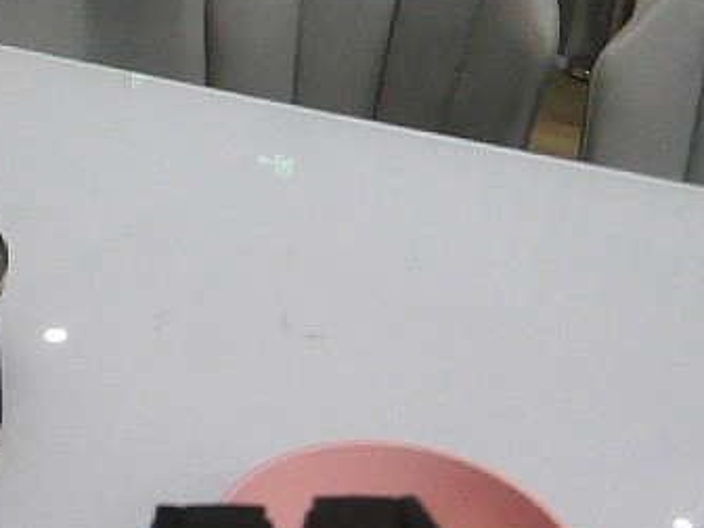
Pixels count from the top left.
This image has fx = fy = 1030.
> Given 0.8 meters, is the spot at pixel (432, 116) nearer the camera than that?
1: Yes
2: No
2: No
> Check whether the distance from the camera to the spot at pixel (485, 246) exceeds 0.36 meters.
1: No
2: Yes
2: Yes
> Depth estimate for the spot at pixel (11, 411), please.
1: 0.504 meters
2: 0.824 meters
1: 0.504 meters
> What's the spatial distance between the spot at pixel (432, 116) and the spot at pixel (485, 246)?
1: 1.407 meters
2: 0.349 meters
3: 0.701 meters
3: 0.701 meters
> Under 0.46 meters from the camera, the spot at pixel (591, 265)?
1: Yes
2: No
2: No
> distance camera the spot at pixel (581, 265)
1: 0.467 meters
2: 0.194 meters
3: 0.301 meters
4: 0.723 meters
4: 0.723 meters
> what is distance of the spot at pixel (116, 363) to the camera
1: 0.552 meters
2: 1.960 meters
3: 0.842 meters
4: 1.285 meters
1: 0.552 meters
